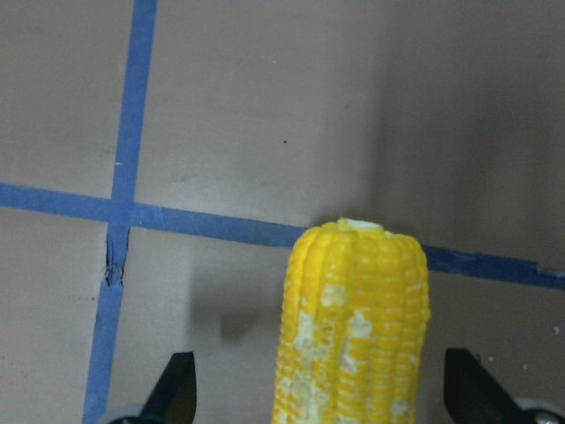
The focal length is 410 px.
For the TCP to aim directly at the corn, the required in-plane correction is 9 mm to the right and 33 mm up.
Looking through the camera, the corn is about 123 mm away.
